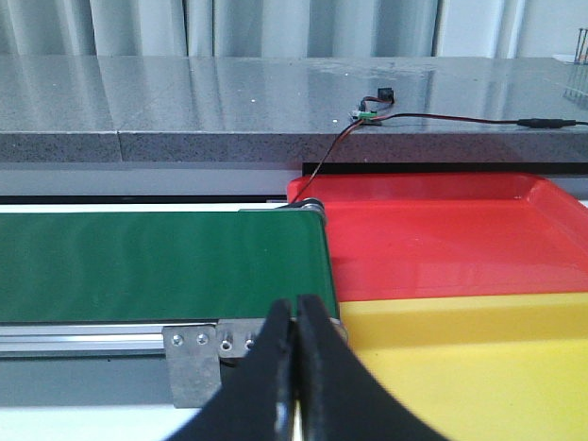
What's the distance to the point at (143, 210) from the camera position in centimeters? 58.3cm
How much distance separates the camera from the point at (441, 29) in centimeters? 113.6cm
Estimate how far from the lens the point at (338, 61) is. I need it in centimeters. 104.0cm
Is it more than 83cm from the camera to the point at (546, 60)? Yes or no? yes
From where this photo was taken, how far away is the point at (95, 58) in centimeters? 104.5cm
